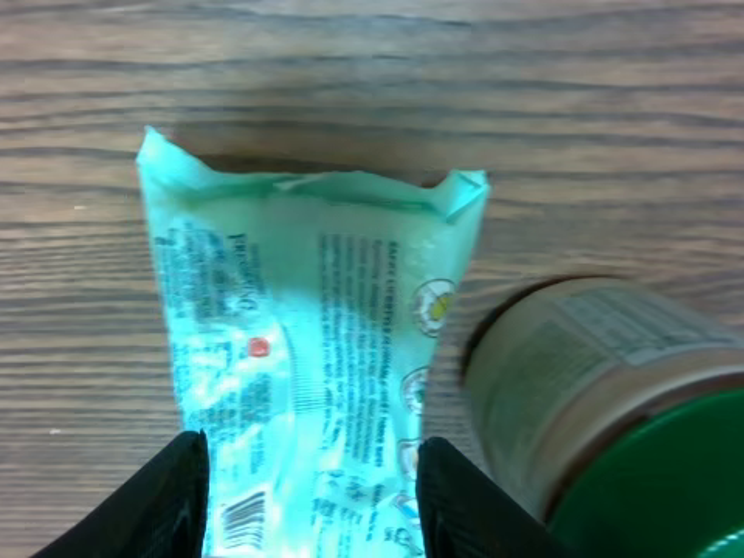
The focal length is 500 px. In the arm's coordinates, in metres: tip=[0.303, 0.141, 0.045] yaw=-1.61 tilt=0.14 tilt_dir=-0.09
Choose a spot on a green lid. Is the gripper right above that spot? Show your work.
Green lid: pixel (699, 489)
Going straight down, the gripper lands at: (317, 347)
Gap right in the image ≈ 0.060 m
Gap up in the image ≈ 0.007 m (measured parallel to the ground, though from here the point appears below the landing spot)
Image right, in the arm's axes = (cos(yaw), sin(yaw)) = (cos(-1.61), sin(-1.61)) = (-0.039, -0.999)
Image up, in the arm's axes = (-sin(yaw), cos(yaw)) = (0.999, -0.039)
Move = gap right * image right + gap up * image up = 0.060 * (-0.039, -0.999) + 0.007 * (0.999, -0.039) = (0.005, -0.060) m
Goal = tip + move = (0.303, 0.141) + (0.005, -0.060) = (0.308, 0.081) m
Length of the move = sqrt(0.005^2 + (-0.060)^2) = 0.060 m
Lined up (within 0.02 m)? 0.060 >= 0.02, so no
